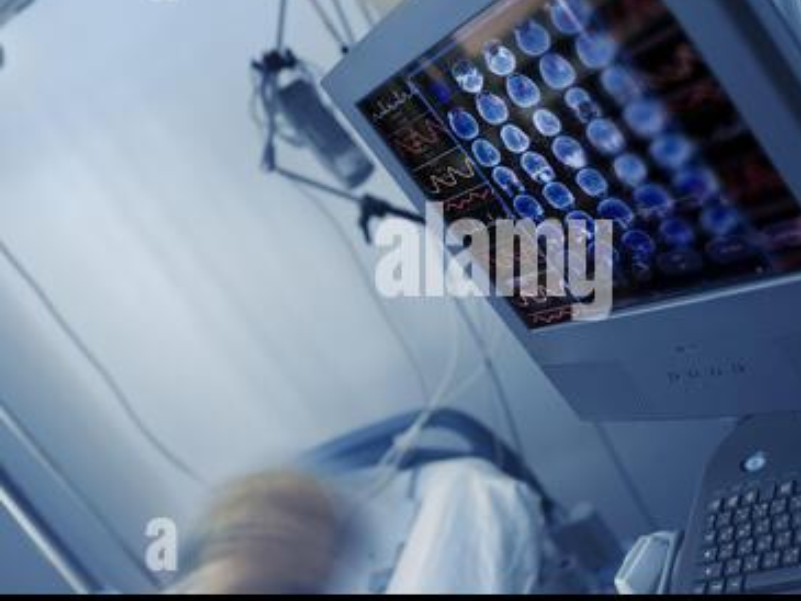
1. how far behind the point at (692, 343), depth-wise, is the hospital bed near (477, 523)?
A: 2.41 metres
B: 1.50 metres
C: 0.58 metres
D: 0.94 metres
D
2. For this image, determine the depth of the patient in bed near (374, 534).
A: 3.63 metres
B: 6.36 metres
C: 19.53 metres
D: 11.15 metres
A
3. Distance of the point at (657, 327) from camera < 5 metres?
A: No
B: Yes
B
